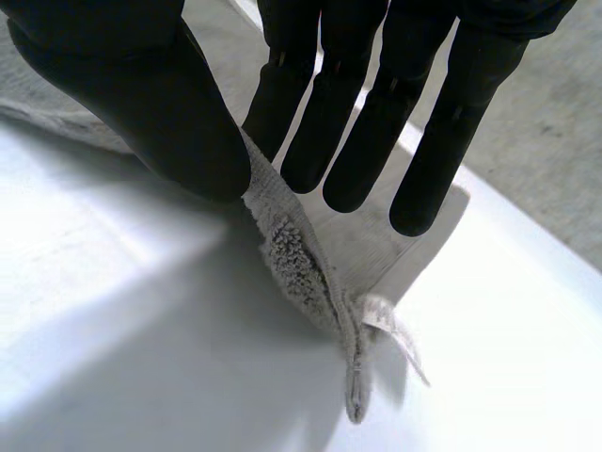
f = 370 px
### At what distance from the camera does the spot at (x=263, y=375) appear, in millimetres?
I'd estimate 279 millimetres.

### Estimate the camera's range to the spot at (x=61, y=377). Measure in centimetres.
Around 23.5 centimetres.

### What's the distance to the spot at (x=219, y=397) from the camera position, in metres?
It's about 0.261 metres away.

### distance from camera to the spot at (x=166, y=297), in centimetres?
28.7 centimetres from the camera.

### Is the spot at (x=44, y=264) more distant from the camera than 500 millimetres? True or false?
false

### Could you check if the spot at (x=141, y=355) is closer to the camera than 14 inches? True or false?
true

